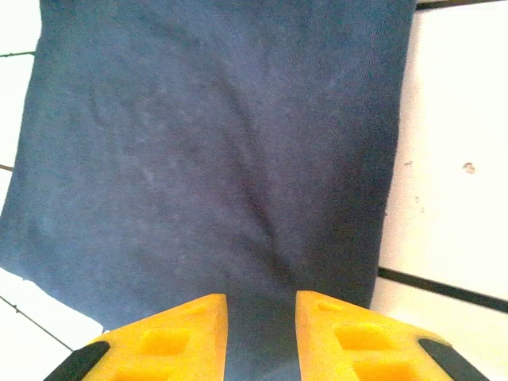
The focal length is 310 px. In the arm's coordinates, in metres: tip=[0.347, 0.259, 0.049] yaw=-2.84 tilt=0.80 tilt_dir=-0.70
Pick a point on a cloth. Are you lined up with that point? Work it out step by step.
Cloth: pixel (206, 143)
Where the gripper would land, going straight down: (304, 294)
Offset right in the picture ~ -0.049 m
Offset up in the picture ~ 0.072 m
Picture right, in the arm's axes = (cos(yaw), sin(yaw)) = (cos(-2.84), sin(-2.84)) = (-0.955, -0.297)
Picture up, in the arm's axes = (-sin(yaw), cos(yaw)) = (0.297, -0.955)
Move = offset right * picture right + offset up * picture up = -0.049 * (-0.955, -0.297) + 0.072 * (0.297, -0.955) = (0.068, -0.054) m
Target = tip + move = (0.347, 0.259) + (0.068, -0.054) = (0.415, 0.205) m
Length of the move = sqrt(0.068**2 + (-0.054)**2) = 0.087 m
Lined up (within 0.02 m)? 0.087 >= 0.02, so no
